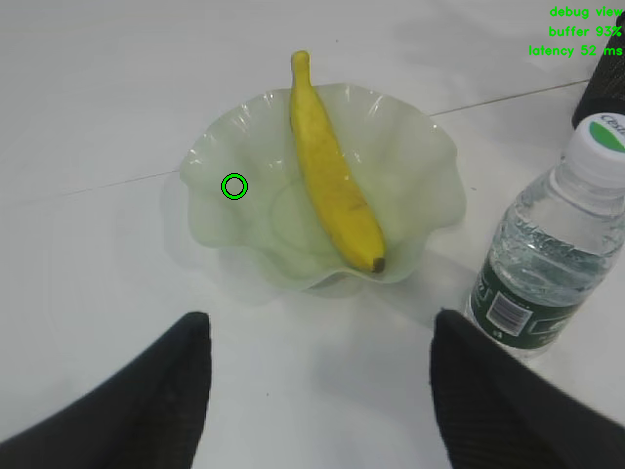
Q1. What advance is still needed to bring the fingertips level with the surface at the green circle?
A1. Along the gripper's pointing direction, the surface at the green circle lies ahead of the fingertips by 289 millimetres.

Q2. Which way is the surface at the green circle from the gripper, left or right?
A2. Relative to the end effector, the surface at the green circle falls on the left.

